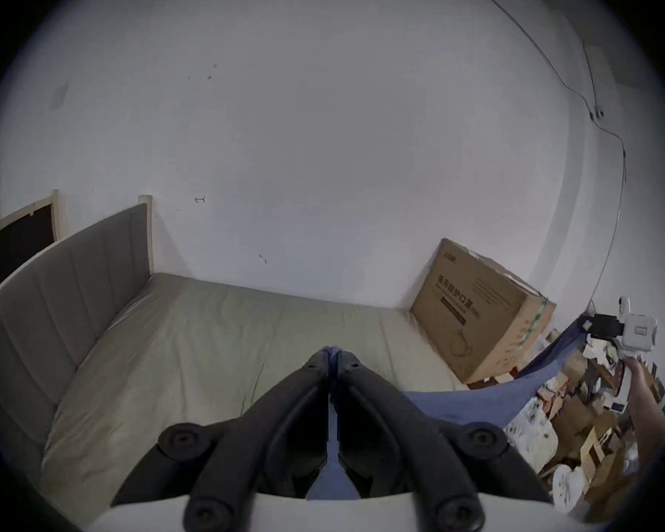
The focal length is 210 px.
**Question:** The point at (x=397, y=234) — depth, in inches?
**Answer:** Maybe 40.1 inches.

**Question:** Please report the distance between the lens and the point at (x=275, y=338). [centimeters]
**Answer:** Approximately 74.7 centimeters.

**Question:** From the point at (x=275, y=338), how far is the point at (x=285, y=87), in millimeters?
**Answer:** It's about 992 millimeters.

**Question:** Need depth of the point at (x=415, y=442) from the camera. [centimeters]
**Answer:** Roughly 4.4 centimeters.

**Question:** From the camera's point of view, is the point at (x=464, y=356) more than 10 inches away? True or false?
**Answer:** True

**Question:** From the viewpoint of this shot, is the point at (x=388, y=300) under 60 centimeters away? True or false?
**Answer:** False

